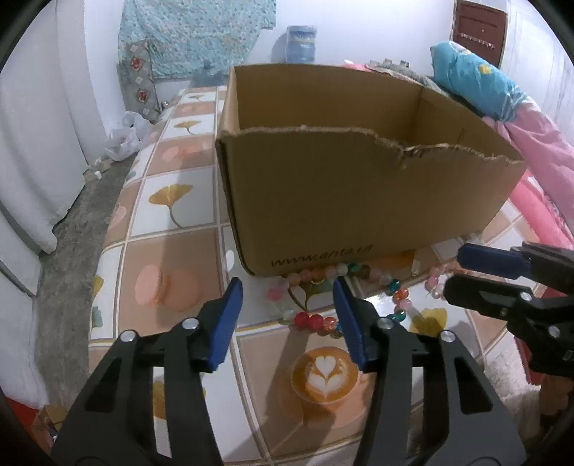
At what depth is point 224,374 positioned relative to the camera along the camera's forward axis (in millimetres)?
114

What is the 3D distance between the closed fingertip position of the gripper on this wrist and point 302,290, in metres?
0.031

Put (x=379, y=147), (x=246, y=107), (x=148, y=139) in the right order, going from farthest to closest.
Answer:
(x=148, y=139) > (x=246, y=107) > (x=379, y=147)

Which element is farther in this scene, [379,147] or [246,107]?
[246,107]

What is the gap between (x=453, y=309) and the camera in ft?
0.469

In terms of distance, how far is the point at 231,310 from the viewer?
0.329 feet

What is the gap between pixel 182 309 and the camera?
14.0cm

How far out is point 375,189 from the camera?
0.112 metres

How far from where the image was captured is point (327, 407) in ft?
0.338

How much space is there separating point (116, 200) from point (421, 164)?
1.243m

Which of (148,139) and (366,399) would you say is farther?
(148,139)

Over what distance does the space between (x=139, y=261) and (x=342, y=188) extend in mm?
176

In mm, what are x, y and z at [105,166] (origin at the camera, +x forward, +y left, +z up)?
(1056, 1234, 418)

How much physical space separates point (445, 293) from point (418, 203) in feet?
0.205

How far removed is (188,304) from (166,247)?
0.197 feet

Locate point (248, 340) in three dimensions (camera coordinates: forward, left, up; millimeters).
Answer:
(131, 27, -74)

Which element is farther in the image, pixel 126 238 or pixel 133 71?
pixel 133 71

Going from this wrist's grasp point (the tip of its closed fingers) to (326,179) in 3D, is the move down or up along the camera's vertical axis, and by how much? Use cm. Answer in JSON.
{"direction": "up", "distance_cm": 5.8}

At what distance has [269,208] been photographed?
0.109m

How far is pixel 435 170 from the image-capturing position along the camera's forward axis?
0.110 m

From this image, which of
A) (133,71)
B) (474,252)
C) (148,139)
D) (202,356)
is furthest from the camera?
(133,71)

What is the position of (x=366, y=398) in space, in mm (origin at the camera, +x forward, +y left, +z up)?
(105, -51, -111)

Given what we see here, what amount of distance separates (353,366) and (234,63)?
6.765ft

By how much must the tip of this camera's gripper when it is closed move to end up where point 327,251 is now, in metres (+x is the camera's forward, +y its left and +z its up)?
(0.020, -0.027, 0.019)

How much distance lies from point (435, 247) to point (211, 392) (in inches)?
9.05

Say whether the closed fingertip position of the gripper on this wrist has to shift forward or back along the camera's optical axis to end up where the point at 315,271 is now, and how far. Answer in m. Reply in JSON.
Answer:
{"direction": "forward", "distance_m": 0.032}

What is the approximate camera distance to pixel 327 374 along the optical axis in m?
0.118
